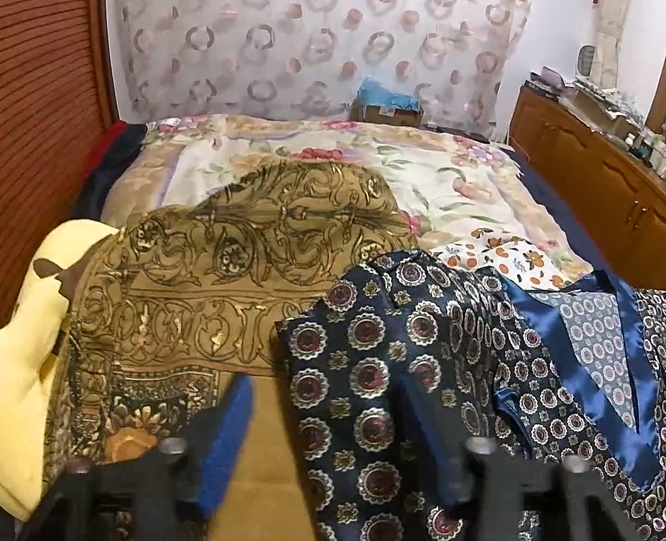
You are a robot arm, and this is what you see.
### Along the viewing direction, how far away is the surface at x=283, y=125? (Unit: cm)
112.7 centimetres.

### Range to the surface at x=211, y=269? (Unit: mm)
167 millimetres.

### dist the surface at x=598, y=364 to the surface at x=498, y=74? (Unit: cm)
204.3 centimetres.

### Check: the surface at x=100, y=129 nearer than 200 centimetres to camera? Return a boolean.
True

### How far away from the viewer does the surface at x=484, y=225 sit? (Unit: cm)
83.8 centimetres.

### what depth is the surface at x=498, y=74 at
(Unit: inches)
63.8 inches.

